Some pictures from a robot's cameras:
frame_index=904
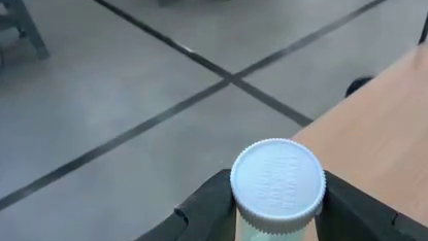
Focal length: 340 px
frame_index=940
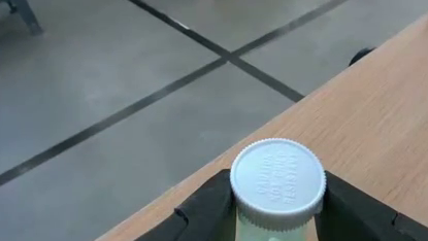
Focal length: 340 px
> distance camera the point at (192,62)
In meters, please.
2.04 meters
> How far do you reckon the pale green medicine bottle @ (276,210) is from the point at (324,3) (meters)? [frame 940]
2.59 meters
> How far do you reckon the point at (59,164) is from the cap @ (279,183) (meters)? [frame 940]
1.68 meters
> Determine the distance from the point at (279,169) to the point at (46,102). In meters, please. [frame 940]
2.08 meters
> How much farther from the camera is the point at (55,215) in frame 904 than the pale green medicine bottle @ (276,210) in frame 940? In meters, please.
1.40 meters
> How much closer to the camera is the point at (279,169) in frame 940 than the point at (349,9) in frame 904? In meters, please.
2.53 meters
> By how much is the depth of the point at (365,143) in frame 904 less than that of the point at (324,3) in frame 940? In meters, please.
2.18 meters
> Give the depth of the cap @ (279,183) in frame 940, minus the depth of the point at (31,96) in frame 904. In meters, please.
-2.15 meters
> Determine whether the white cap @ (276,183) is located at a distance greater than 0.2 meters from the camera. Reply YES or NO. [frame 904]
NO
